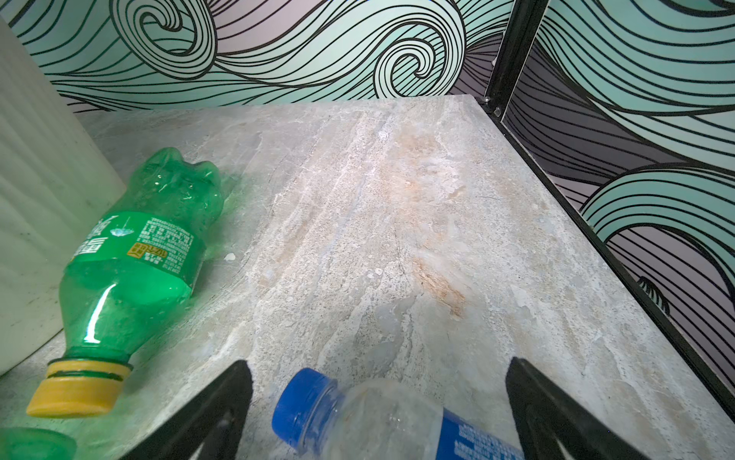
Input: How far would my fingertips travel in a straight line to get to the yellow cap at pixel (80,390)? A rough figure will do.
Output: ~14 cm
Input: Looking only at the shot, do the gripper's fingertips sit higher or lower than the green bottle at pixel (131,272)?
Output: lower
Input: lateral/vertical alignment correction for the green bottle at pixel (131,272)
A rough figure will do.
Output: left: 13 cm, up: 0 cm
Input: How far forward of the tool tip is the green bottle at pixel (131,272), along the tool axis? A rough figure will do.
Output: ~6 cm
